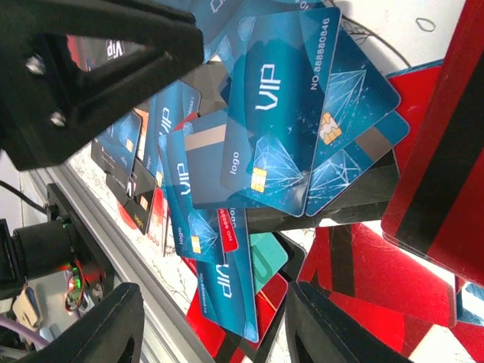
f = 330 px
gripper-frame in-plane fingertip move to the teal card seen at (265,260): 2.4 centimeters to the right and 4.1 centimeters down.
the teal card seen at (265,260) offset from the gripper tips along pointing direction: 6.9 centimeters.
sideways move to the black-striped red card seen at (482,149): 7.5 centimeters to the right.
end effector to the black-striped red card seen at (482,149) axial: 1.9 centimeters.
